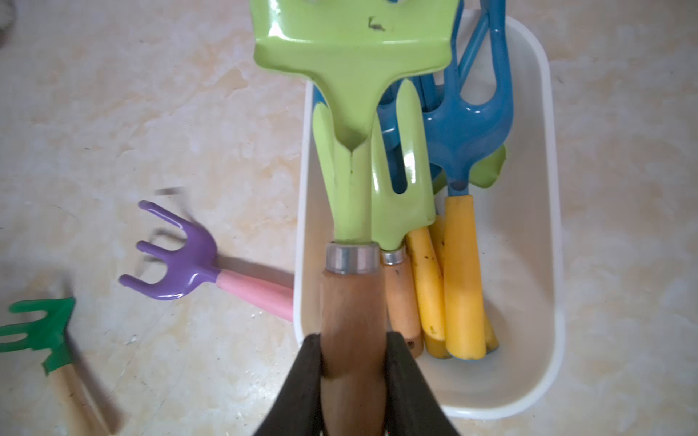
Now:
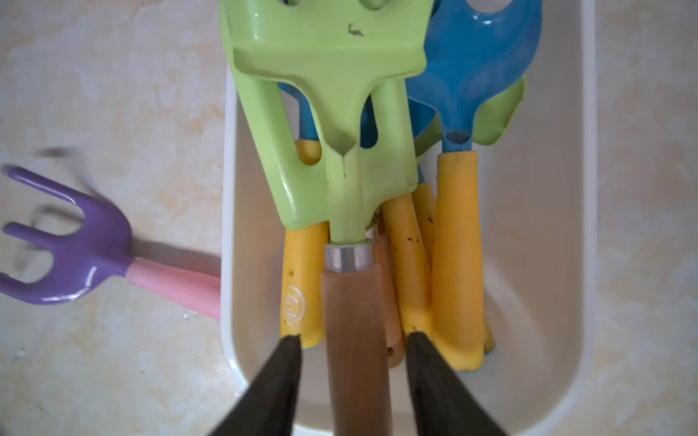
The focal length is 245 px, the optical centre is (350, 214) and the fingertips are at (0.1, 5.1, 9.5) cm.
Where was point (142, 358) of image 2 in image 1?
[219, 347]
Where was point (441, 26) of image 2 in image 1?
[445, 113]
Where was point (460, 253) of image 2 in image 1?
[463, 269]
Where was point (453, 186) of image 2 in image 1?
[455, 219]
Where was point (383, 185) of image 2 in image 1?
[409, 217]
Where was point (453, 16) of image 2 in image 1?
[453, 107]
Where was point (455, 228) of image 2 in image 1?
[459, 251]
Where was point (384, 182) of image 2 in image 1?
[408, 217]
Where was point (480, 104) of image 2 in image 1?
[474, 163]
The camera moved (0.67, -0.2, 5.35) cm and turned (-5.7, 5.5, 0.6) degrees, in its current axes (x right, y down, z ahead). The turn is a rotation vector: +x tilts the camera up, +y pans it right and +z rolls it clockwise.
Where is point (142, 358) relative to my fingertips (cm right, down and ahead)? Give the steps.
In image 1: (219, 347)
Lens distortion: small
Corrected for the turn = (219, 347) rotated by (5.7, -5.5, -0.6) degrees = (196, 325)
Parallax in x = 196 - 142 = 54 px
Pixels from centre = 196 - 350 = -154 px
Depth = (focal length * move right - pixels from centre * move ahead) / parallax = (245 * 0.67 - (-154) * 5.35) / 54 = (164.15 - (-823.9)) / 54 = 988.05 / 54 = 18.3 cm
Right of the camera ~ -15.6 cm
Down from the camera ~ 10.1 cm
From the fingertips = (right, down, depth) - fingertips = (-15.6, 10.1, 18.3) - (0.1, 5.1, 9.5) = (-15.7, 5.0, 8.8) cm
Between the fingers? no
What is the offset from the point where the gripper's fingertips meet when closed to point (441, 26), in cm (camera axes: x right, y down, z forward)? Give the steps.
In image 1: (445, 113)
Lens distortion: small
Corrected for the turn = (445, 113) rotated by (5.7, -5.5, -0.6) degrees = (421, 86)
Parallax in y = 86 - 26 = 60 px
Pixels from centre = 86 - 214 = -128 px
Depth = (focal length * move down - pixels from centre * move ahead) / parallax = (245 * (-0.2) - (-128) * 5.35) / 60 = (-49 - (-684.8)) / 60 = 635.8 / 60 = 10.6 cm
Right of the camera ~ 4.0 cm
Down from the camera ~ -7.6 cm
From the fingertips = (right, down, depth) - fingertips = (4.0, -7.6, 10.6) - (0.1, 5.1, 9.5) = (3.9, -12.7, 1.1) cm
Between the fingers? no
